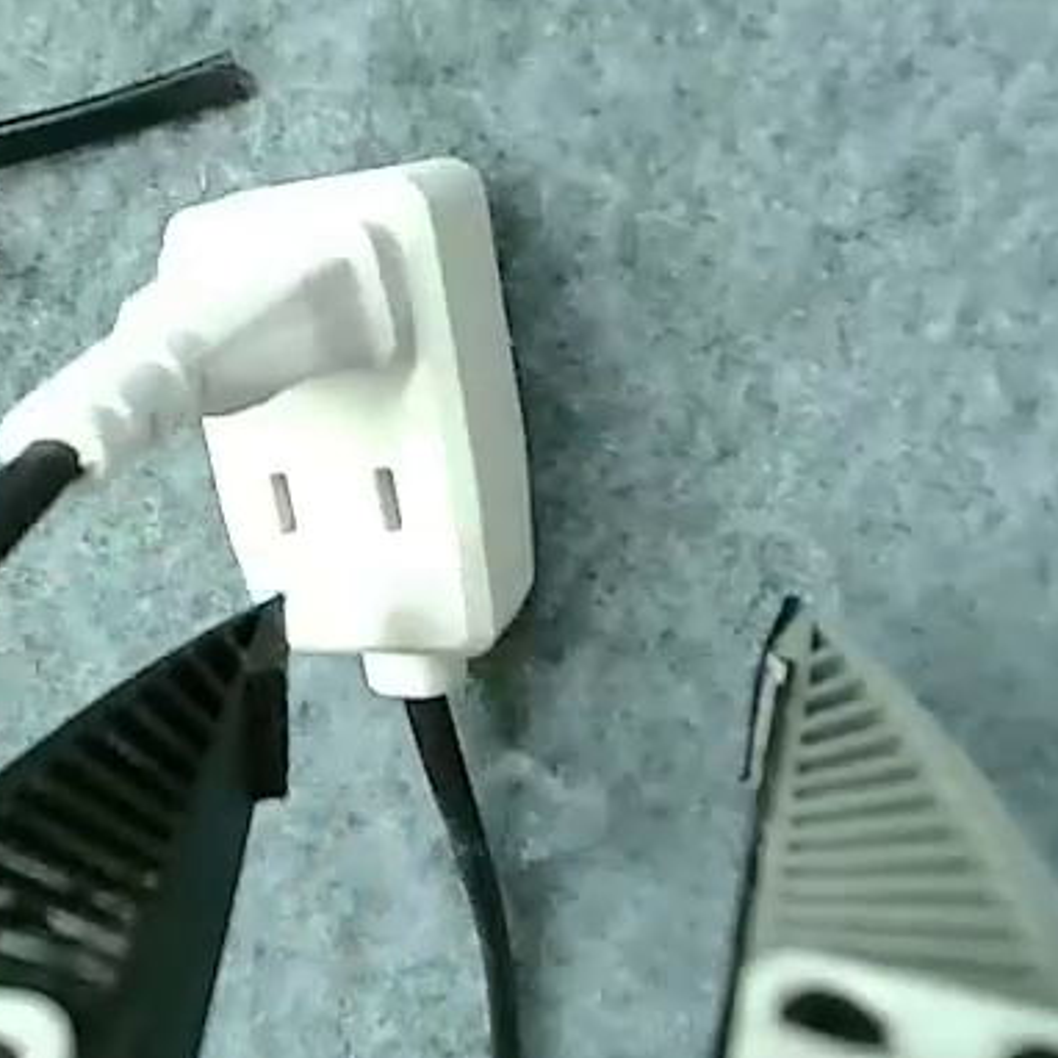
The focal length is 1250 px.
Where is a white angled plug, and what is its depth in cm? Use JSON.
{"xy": [317, 317], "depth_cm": 11.2}
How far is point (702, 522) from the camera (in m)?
0.142
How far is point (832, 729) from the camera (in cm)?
10.3
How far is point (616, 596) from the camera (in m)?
0.146
